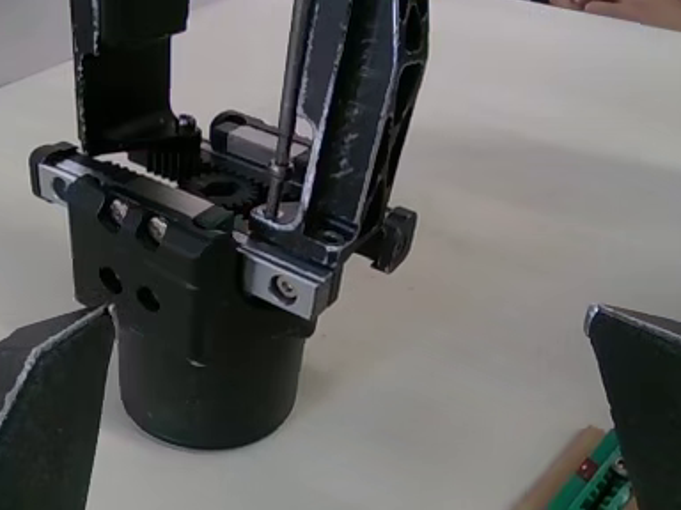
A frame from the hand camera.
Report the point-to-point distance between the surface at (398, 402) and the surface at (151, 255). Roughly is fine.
Around 9 centimeters.
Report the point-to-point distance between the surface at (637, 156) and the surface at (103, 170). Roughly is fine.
Around 29 centimeters.
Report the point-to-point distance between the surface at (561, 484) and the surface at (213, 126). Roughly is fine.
Around 12 centimeters.
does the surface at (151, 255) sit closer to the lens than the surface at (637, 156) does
Yes.
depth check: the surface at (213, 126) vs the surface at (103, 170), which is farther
The surface at (213, 126).
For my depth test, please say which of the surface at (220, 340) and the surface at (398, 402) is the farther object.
The surface at (398, 402).
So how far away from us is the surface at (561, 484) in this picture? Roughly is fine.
Around 17 centimeters.
